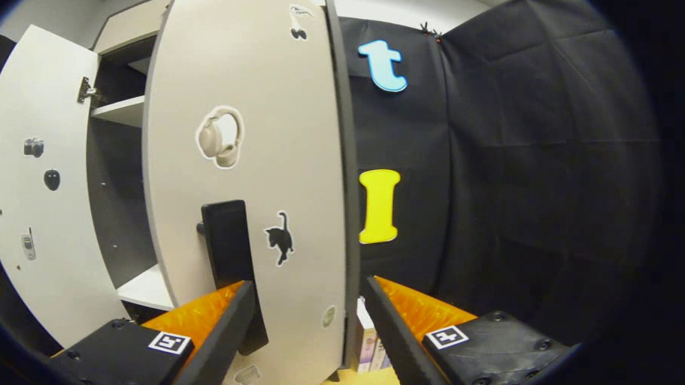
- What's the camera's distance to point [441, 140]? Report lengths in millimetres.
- 1061 millimetres.
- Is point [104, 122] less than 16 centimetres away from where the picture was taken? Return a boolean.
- False
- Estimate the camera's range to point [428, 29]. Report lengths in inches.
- 40 inches.
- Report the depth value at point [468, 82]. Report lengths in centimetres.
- 92 centimetres.
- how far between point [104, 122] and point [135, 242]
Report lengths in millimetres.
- 347 millimetres.
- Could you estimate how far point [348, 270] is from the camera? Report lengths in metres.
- 0.37 metres.
